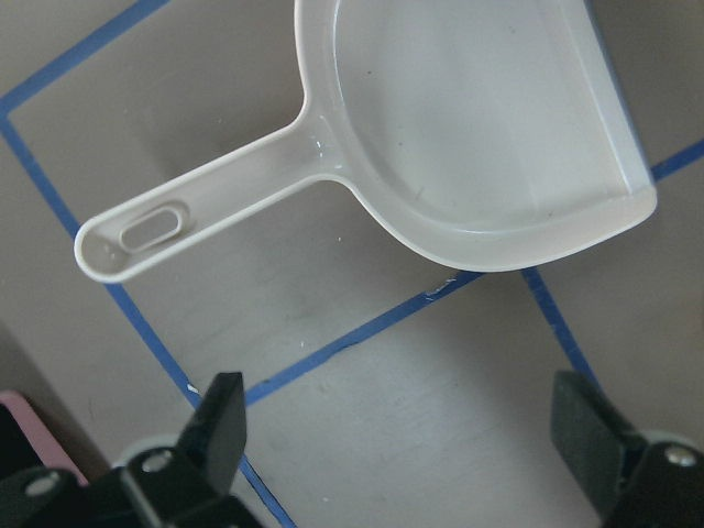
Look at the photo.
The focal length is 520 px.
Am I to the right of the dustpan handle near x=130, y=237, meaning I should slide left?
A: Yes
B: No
A
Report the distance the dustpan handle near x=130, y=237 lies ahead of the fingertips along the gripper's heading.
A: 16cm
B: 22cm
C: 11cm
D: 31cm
C
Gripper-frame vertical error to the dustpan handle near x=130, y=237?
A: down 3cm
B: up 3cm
B
